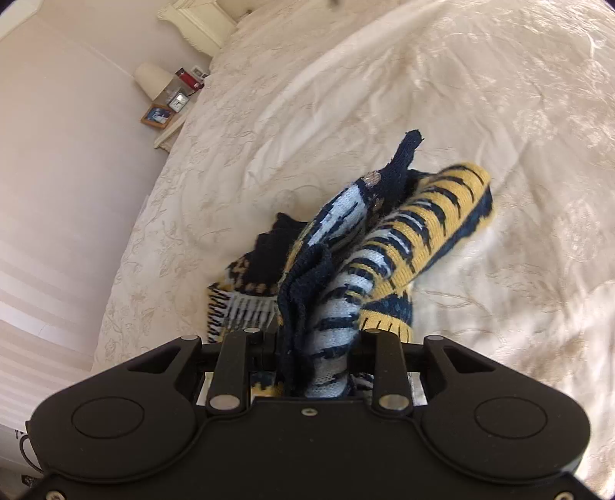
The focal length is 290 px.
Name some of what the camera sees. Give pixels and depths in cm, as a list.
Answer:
- cluttered white nightstand (171, 126): 138.3 cm

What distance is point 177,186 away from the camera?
0.657 meters

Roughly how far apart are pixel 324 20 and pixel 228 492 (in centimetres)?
103.4

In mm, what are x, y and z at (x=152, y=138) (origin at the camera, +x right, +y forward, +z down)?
(-1005, 1507, -733)

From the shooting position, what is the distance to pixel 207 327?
387 mm

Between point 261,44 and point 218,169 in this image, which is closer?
point 218,169

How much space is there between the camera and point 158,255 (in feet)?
1.876

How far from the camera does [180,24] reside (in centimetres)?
106.7

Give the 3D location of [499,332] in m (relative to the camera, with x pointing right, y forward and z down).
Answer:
(0.150, 0.189, 0.062)

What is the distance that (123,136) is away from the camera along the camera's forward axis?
1338 mm

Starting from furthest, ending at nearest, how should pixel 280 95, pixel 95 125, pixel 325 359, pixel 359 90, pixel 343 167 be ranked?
pixel 95 125 → pixel 280 95 → pixel 359 90 → pixel 343 167 → pixel 325 359

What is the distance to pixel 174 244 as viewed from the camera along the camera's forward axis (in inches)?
22.06

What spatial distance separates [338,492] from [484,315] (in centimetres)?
21.8

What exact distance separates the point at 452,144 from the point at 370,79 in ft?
0.759

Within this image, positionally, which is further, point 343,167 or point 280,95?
point 280,95

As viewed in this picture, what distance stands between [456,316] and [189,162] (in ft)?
2.337

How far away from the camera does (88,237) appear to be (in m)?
1.120

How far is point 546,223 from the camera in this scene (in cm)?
19.2
